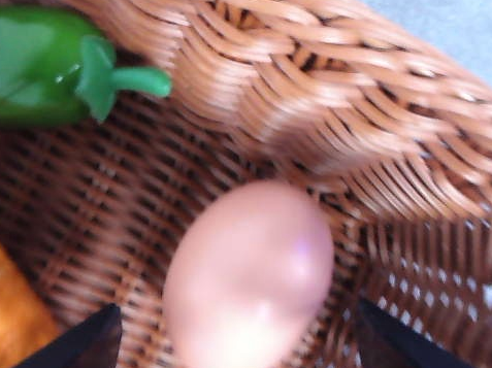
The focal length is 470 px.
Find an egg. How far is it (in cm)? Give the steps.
Location: (249, 277)
Endpoints: (183, 238), (308, 323)
Apparent size = sqrt((308 - 183)**2 + (323 - 238)**2) = 151 px
Physical size ~ 4.2 cm
Distance from the camera = focal length * physical size / apparent size = 470 * 4.2 / 151 = 13.1 cm
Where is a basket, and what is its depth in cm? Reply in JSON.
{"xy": [432, 175], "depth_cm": 12.2}
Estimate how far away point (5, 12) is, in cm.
11.7
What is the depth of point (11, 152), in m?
0.151
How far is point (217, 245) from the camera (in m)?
0.125
